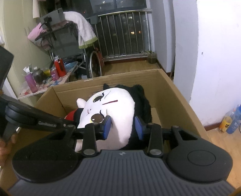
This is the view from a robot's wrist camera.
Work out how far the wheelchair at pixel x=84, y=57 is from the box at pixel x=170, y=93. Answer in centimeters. Around 137.0 centimeters.
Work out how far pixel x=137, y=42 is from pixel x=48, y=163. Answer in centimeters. Around 230.1 centimeters.
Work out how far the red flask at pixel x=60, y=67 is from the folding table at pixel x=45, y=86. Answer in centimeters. Around 21.4 centimeters.
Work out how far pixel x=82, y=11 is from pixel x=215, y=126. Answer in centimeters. Around 278.4 centimeters.
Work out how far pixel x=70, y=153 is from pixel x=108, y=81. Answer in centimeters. Around 21.5 centimeters.
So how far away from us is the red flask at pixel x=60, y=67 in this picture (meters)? Its depth is about 0.875 meters.
